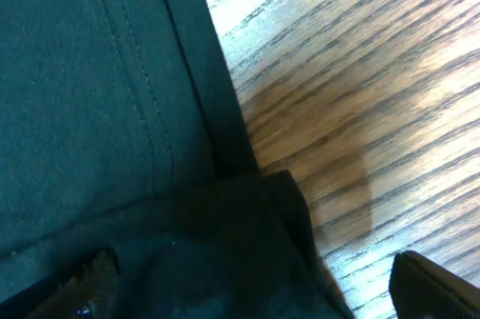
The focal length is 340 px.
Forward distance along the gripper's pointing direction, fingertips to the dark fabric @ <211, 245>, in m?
Roughly 0.016 metres ahead of the tips.
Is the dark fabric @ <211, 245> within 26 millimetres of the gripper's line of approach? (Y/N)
Y
